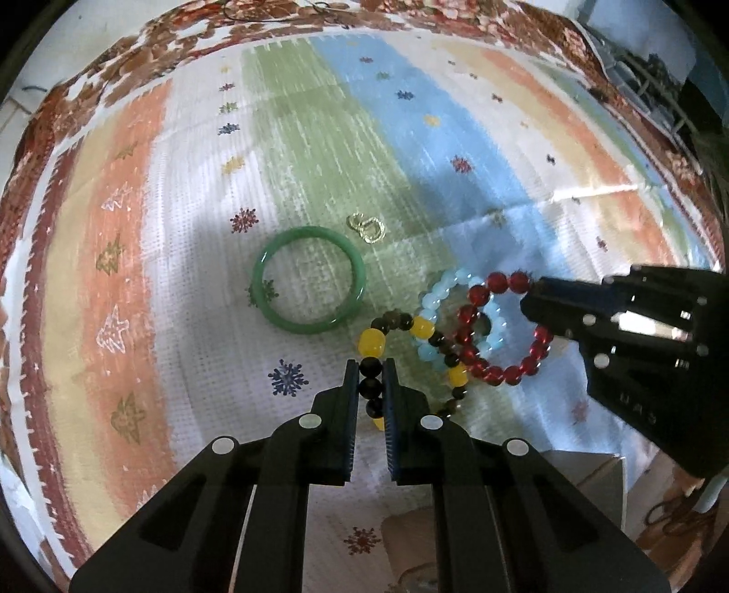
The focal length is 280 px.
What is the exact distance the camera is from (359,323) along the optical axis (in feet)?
0.572

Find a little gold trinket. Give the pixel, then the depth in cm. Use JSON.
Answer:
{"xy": [366, 227], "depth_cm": 19.3}

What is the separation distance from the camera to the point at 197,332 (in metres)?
0.158

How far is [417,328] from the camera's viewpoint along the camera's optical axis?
0.154 metres

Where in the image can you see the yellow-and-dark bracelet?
[372, 343]

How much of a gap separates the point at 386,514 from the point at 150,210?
0.294 meters

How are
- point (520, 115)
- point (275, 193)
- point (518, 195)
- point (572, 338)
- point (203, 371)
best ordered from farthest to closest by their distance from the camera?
point (520, 115), point (518, 195), point (275, 193), point (203, 371), point (572, 338)

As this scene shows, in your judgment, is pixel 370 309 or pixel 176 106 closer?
pixel 370 309

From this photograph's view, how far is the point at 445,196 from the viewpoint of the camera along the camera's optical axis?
0.209 m

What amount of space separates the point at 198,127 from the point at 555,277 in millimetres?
374

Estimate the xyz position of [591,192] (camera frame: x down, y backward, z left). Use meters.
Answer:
(-0.137, -0.251, -0.280)

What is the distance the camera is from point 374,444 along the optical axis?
6.02 inches

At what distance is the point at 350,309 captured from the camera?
6.86 inches

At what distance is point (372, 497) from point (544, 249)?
0.233 m

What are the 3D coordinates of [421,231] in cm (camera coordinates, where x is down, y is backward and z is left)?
(-5.1, -19.7, -3.8)

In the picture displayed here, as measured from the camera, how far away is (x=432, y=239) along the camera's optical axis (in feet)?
0.644

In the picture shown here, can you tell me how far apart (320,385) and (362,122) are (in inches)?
9.08

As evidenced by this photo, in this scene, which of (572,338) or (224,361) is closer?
(572,338)

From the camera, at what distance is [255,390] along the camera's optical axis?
6.01 inches
